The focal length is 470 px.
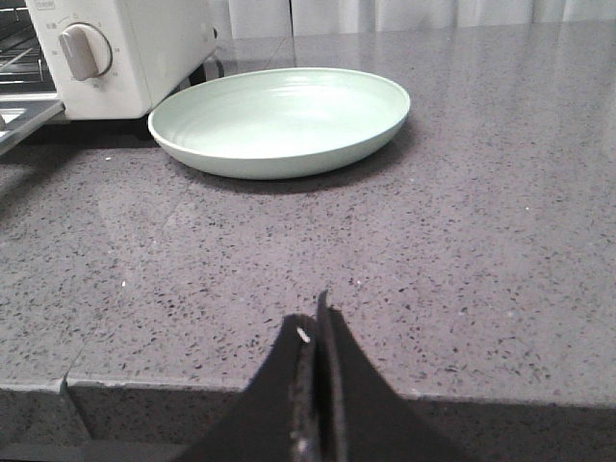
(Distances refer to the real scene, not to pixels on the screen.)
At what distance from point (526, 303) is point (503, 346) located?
1.12 inches

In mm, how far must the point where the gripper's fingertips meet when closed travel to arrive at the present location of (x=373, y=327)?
86

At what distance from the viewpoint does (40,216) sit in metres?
0.298

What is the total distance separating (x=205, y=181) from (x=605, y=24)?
618mm

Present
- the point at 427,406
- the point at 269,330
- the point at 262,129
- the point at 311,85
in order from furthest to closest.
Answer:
the point at 311,85 → the point at 262,129 → the point at 269,330 → the point at 427,406

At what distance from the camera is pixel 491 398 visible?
0.166 meters

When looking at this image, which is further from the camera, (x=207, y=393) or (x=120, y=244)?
(x=120, y=244)

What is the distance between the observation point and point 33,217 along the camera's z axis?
297 millimetres

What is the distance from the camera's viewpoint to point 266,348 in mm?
192

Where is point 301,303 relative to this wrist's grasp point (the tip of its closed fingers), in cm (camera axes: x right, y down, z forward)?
(-0.4, 0.6, 9.6)

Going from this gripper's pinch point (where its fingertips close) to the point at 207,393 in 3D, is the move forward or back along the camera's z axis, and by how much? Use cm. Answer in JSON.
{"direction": "forward", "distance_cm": 6.2}

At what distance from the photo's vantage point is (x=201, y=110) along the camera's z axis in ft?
1.331

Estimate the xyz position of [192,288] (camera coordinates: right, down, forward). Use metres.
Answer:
(-0.054, 0.033, 0.227)

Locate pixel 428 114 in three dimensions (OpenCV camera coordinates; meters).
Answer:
(0.105, -0.089, 0.402)

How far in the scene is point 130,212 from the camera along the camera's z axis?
29.4cm

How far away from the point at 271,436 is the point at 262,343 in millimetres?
130

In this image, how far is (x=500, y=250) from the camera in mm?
236

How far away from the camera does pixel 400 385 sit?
0.173 meters

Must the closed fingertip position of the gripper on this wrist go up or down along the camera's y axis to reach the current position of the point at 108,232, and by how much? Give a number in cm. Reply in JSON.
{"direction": "up", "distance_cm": 2.5}

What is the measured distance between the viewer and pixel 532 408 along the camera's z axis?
0.165 m

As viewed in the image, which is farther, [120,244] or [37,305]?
[120,244]

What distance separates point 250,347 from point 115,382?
0.053 meters

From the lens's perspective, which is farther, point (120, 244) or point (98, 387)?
point (120, 244)

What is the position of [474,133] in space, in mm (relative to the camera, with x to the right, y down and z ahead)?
(128, -66, 362)

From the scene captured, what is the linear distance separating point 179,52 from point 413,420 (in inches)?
15.97

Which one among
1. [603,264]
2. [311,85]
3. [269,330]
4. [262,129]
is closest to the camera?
[269,330]

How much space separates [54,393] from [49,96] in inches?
10.33
